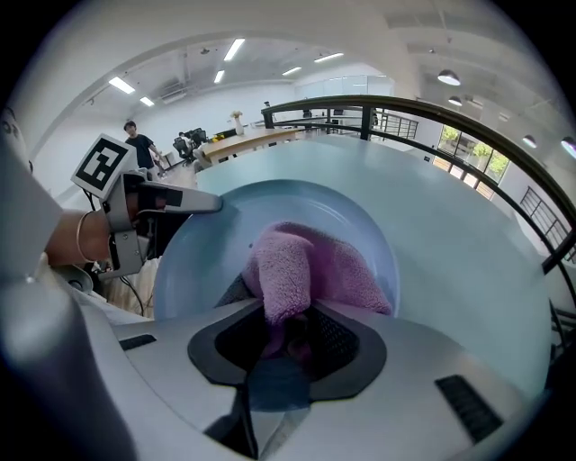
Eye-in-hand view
Operator: depth of pixel column 397, row 239
Roughly is fine.
Robot: 17 cm
Operator: Check whether pixel column 283, row 151 lies at a greater depth than pixel column 197, row 230.
Robot: yes
Operator: Is pixel column 340, row 158 in excess of 100 cm from the lens?
Robot: no
Operator: From the camera, how far is pixel column 402, row 177? Roughly is fine.
Robot: 29 cm
Operator: Camera distance of pixel column 218, row 163? Roughly is fine.
Robot: 92 cm
